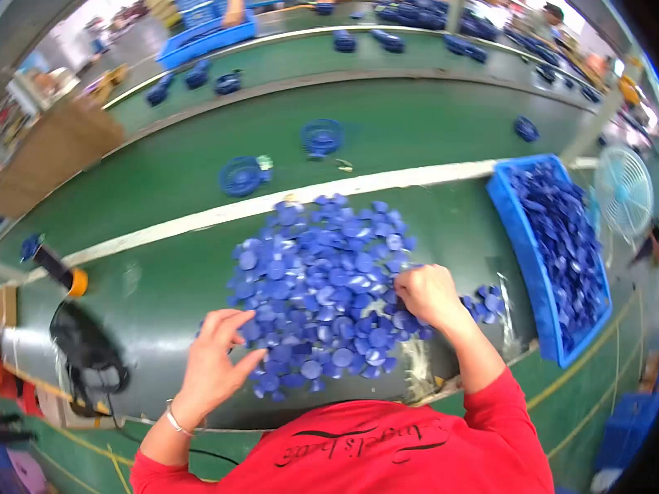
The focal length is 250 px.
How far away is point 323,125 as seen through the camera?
0.51m

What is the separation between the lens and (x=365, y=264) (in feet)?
1.32

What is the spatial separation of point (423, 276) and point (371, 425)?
0.21m

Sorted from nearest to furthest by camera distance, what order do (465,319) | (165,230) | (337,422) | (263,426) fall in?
(337,422) < (465,319) < (263,426) < (165,230)

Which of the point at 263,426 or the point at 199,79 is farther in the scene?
the point at 199,79

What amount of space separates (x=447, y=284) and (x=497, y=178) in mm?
281

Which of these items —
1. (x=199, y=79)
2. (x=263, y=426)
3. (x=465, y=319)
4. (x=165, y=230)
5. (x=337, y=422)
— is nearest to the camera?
(x=337, y=422)

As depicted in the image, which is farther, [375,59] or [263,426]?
[375,59]

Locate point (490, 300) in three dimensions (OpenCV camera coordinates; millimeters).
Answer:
(306, 99, 400)

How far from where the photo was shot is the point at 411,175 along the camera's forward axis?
473 millimetres

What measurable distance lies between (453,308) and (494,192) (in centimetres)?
30.1

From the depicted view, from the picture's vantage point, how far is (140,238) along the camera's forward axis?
1.452 ft

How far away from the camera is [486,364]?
29.2 centimetres

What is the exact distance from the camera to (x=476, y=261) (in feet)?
1.41

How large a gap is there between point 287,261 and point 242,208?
141mm

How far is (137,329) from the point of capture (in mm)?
387

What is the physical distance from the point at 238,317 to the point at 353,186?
32.0cm

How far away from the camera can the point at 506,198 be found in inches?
16.18

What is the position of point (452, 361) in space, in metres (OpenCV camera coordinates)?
(0.220, 0.198, 0.372)

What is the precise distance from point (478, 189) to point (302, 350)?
1.565ft

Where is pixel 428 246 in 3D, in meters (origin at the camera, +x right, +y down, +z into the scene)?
(0.185, 0.000, 0.446)

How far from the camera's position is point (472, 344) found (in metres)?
0.29

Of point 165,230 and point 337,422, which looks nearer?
point 337,422
